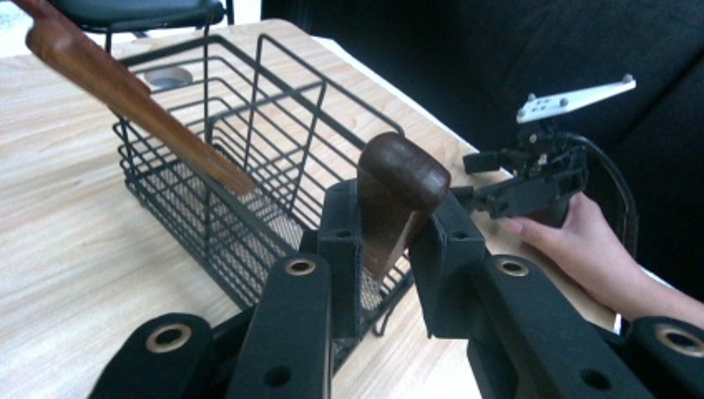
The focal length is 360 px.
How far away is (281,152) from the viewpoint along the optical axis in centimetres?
35.7

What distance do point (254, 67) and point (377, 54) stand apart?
4.272 feet

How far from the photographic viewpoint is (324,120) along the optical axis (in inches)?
8.39

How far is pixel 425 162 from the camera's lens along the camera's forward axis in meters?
0.080

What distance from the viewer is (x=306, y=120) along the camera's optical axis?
42.1 cm

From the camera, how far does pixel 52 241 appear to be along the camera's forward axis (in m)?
0.248

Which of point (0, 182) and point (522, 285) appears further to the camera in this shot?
point (0, 182)

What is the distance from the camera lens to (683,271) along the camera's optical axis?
3.235ft

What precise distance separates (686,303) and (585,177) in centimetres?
12.9

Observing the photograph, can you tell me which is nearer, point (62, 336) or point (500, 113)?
point (62, 336)

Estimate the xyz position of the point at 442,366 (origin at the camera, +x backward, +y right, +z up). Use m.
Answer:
(-0.267, 0.067, -0.124)

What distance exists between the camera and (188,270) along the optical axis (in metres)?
0.262

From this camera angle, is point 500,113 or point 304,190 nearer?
point 304,190

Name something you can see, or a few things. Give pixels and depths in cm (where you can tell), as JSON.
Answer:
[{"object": "black wire basket", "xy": [249, 175]}, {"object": "brown wooden handle", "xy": [397, 195], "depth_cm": 8.1}]

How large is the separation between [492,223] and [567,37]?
864mm

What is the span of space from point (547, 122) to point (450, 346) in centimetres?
20.7

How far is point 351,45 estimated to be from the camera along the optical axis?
4.961 feet

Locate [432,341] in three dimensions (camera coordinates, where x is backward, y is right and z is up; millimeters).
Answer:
(-279, 62, -110)
